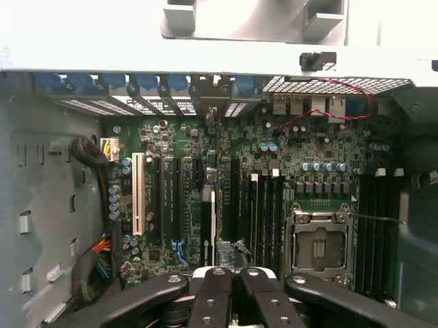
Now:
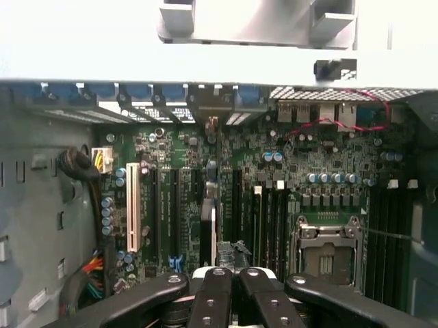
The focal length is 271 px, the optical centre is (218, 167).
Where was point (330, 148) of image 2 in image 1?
[322, 139]
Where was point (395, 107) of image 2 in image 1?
[382, 100]
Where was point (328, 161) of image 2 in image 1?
[320, 151]
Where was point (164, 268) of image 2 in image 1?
[167, 251]
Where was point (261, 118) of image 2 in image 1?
[258, 111]
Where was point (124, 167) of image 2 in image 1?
[129, 156]
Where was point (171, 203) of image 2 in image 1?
[173, 191]
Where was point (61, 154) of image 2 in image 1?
[73, 141]
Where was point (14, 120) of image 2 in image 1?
[35, 108]
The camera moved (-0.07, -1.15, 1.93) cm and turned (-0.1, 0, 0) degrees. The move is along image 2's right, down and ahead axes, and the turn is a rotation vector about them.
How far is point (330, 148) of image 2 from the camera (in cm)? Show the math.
In image 1: (322, 139)
Lens distortion: small
Corrected for the turn = (322, 139) rotated by (0.1, 0, 0) degrees = (322, 139)
Parallax in y = 139 - 148 = -9 px, too small to triangulate
Depth: about 27.3 cm
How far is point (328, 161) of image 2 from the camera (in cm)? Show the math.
In image 1: (320, 151)
Lens distortion: small
Corrected for the turn = (320, 151) rotated by (0.1, 0, 0) degrees = (320, 151)
Parallax in y = 151 - 161 = -10 px
Pixels from centre = 151 - 167 = -16 px
Depth = (focal length * move down - pixels from centre * move ahead) / parallax = (271 * (-1.15) - (-16) * 1.93) / (-10) = (-311.65 - (-30.88)) / (-10) = -280.77 / (-10) = 28.1 cm
